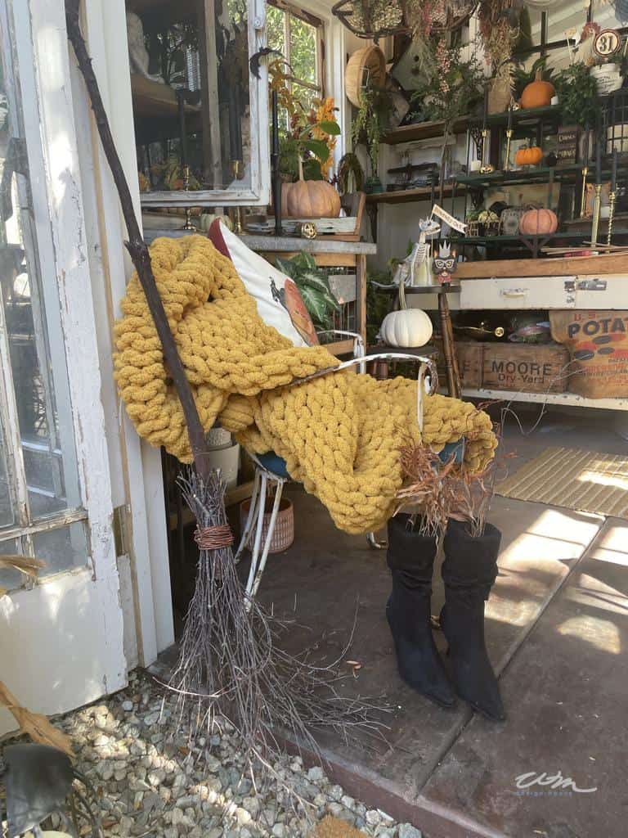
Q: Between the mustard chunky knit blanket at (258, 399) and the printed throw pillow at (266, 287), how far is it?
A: 37 cm.
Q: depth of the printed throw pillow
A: 202 cm.
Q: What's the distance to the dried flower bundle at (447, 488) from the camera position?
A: 166 cm.
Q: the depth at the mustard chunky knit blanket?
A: 177 cm.
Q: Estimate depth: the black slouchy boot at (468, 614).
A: 170 cm.
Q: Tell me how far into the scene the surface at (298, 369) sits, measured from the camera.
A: 169 cm.
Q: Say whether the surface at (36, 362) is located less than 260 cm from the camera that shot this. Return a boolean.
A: True
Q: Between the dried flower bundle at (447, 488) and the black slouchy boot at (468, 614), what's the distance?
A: 27 cm.
